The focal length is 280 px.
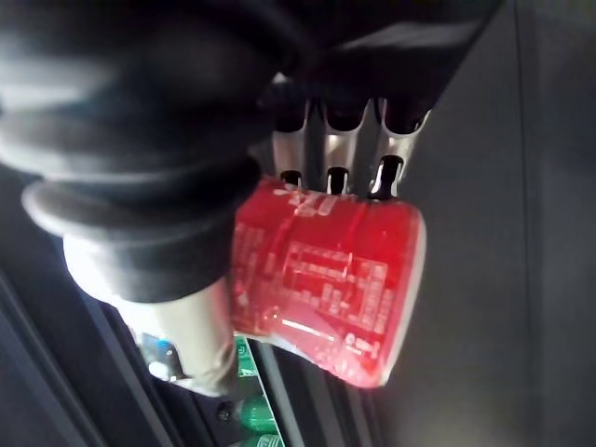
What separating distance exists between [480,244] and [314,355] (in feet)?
1.282

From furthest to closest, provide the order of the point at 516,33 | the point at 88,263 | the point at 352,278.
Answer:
the point at 516,33
the point at 352,278
the point at 88,263

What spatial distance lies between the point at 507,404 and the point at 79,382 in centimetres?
67.5

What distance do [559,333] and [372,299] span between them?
18.80 inches

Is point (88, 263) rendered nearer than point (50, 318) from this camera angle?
Yes

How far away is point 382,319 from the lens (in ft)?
0.279

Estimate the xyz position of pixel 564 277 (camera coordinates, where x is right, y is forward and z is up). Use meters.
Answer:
(0.359, 0.371, -0.055)

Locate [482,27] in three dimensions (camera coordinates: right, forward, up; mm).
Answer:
(45, 67, 49)

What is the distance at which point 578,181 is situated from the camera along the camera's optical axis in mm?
340

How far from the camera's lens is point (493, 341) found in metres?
0.423

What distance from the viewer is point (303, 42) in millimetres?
57

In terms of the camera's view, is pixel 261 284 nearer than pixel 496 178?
Yes

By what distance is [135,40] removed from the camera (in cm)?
3.9

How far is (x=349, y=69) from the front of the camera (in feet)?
0.234

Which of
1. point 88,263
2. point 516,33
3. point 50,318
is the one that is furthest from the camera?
point 50,318

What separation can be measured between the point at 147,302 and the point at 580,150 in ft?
1.548

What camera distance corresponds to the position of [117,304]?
70mm

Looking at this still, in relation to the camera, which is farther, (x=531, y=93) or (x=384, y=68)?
(x=531, y=93)

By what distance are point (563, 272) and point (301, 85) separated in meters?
0.470

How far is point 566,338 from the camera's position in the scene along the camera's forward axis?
0.390 meters

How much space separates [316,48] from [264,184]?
54mm

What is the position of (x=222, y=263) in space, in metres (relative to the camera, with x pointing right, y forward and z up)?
(-0.017, 0.069, -0.007)

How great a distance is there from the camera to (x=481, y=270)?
0.400m
